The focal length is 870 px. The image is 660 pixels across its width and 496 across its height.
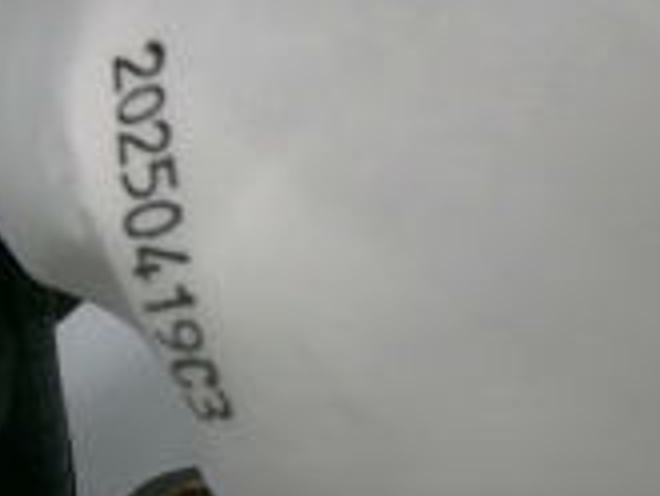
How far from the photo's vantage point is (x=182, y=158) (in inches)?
2.72

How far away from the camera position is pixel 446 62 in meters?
0.059

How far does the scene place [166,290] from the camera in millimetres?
70

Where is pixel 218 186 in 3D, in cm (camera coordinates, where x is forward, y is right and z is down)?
(6.8, -0.8, -0.5)

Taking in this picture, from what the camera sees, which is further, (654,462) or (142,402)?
(142,402)

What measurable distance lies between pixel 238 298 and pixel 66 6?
0.096 ft

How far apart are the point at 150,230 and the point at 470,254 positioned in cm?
2.6

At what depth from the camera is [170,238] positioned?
0.227 feet

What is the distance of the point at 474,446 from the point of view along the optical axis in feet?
0.195

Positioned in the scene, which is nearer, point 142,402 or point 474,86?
point 474,86

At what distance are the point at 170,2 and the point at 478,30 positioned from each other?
26mm

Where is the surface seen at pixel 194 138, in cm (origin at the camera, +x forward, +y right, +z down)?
(6.9, -1.0, -0.8)

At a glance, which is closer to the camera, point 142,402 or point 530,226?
point 530,226

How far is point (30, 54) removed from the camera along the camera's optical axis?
79mm

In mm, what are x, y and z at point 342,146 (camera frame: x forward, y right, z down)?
(63, 1, -7)

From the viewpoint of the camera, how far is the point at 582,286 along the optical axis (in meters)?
0.054

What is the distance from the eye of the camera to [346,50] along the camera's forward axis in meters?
0.063

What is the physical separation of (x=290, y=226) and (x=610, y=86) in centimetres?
2.5

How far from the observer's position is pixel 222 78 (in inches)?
2.68

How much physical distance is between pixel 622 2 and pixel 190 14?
0.109ft
